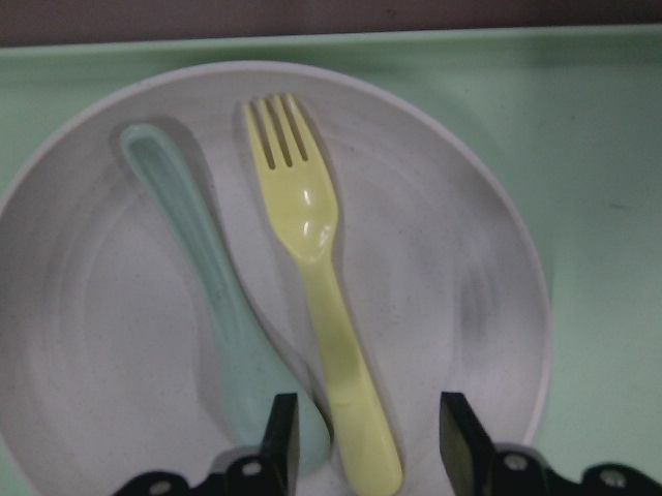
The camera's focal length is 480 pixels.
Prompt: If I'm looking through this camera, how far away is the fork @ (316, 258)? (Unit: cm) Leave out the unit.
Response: 17.6

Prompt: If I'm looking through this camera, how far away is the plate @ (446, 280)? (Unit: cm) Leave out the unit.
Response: 18.4

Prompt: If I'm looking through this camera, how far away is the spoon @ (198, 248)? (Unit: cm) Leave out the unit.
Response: 17.9

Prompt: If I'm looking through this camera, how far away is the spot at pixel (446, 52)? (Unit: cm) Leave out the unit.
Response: 17.3

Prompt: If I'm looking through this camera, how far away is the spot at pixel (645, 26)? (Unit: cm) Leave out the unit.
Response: 17.1

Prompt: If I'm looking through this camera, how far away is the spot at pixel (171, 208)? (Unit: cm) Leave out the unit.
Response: 17.5

